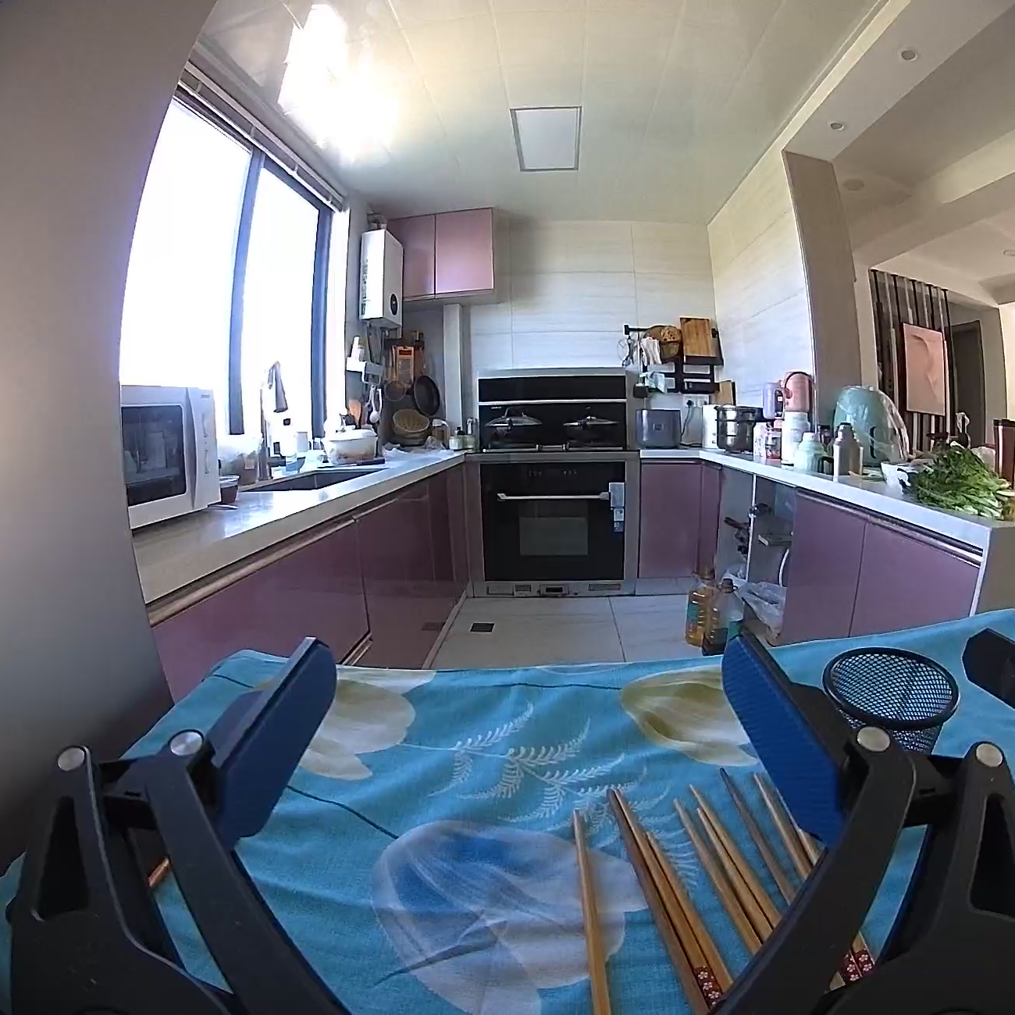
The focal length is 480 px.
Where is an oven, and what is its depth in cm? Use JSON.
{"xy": [560, 523], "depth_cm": 252.6}
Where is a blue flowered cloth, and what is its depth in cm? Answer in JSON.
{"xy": [412, 858], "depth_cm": 21.0}
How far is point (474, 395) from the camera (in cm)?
293.3
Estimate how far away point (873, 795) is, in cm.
4.7
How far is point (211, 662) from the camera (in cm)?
54.7
